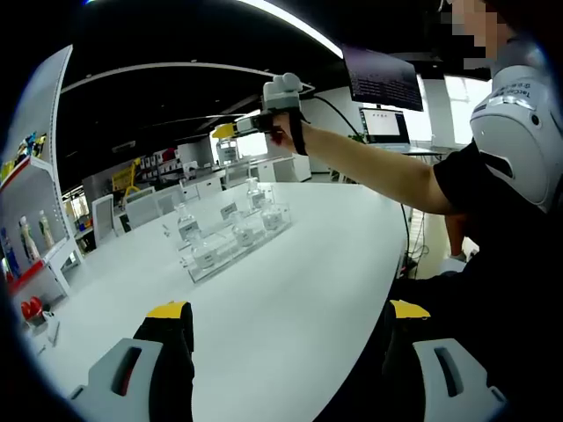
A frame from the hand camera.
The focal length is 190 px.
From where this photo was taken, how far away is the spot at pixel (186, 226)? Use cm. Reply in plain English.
Looking through the camera, the spot at pixel (186, 226) is about 38.3 centimeters away.
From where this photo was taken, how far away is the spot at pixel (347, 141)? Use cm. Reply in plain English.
Looking through the camera, the spot at pixel (347, 141) is about 31.6 centimeters away.
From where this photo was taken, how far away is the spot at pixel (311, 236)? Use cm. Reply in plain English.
Looking through the camera, the spot at pixel (311, 236) is about 48.7 centimeters away.
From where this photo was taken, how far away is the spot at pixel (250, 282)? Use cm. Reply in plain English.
Looking through the camera, the spot at pixel (250, 282) is about 34.4 centimeters away.
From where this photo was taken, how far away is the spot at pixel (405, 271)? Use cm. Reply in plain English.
Looking through the camera, the spot at pixel (405, 271) is about 116.4 centimeters away.
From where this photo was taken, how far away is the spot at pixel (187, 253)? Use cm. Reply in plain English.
Looking through the camera, the spot at pixel (187, 253) is about 37.1 centimeters away.
